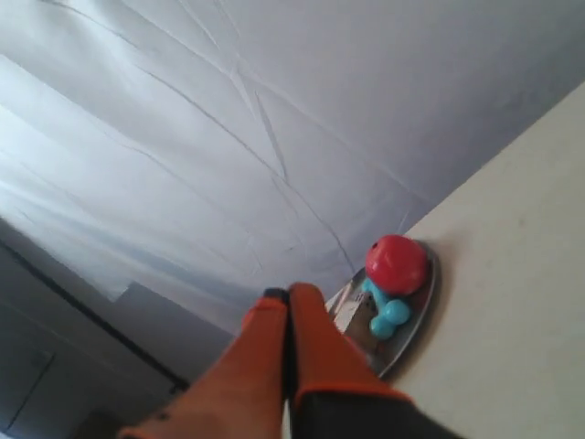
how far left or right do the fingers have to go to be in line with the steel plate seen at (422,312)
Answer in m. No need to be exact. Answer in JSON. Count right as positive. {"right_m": 0.16}
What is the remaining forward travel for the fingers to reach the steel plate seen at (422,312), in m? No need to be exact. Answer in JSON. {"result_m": 0.34}
